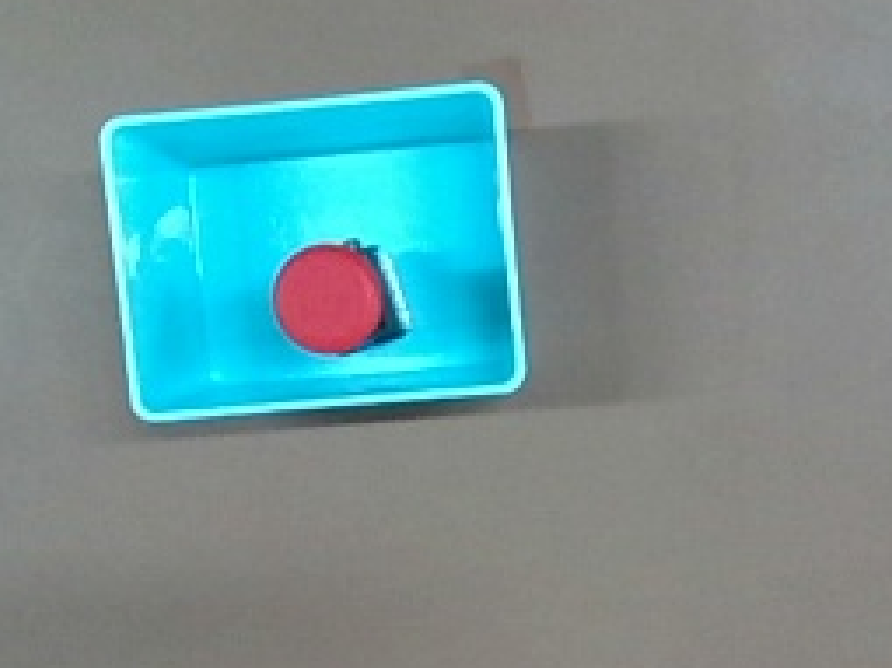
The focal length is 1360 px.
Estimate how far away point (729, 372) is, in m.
0.55
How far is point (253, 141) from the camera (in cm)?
51.1
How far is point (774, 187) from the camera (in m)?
0.54
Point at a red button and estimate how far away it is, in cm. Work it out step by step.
Pixel: (327, 285)
Edges: (274, 299), (383, 299)
Size in pixels = 383 - 274 = 109 px
True size ≈ 3.8 cm
Depth = focal length · true size / size in pixels = 1360 · 3.8 / 109 = 47.4 cm
